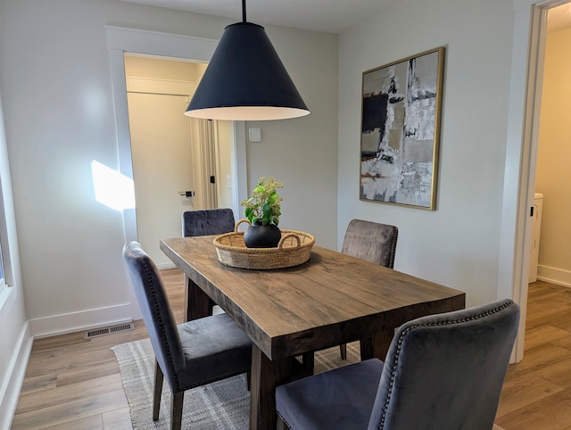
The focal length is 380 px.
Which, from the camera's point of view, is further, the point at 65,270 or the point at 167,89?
the point at 167,89

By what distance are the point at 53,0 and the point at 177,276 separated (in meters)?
2.75

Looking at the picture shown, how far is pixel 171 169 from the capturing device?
4559 mm

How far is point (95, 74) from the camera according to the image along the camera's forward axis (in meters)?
2.75

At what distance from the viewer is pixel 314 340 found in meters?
1.09

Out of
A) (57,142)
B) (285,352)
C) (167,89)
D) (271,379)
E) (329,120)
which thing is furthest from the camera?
(167,89)

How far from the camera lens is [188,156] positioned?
183 inches

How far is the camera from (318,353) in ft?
8.16

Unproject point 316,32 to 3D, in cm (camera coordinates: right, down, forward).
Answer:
(29, -169, 352)

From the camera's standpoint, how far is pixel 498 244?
231 cm

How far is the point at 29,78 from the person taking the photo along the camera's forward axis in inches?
101

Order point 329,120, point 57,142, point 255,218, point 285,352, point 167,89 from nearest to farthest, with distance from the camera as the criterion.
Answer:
point 285,352
point 255,218
point 57,142
point 329,120
point 167,89

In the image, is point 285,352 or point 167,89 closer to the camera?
point 285,352

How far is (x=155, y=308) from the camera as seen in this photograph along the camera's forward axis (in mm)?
1379

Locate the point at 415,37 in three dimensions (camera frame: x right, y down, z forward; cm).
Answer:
(96, -131, 280)

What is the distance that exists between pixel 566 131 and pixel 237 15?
3.32 meters

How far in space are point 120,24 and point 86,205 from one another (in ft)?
4.46

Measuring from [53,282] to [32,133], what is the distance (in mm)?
1077

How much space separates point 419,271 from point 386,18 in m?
2.05

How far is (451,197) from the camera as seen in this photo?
8.59 ft

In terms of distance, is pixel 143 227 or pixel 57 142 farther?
pixel 143 227

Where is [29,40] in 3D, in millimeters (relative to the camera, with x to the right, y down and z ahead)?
(-1719, -1173, 2547)

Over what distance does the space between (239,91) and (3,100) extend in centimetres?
197
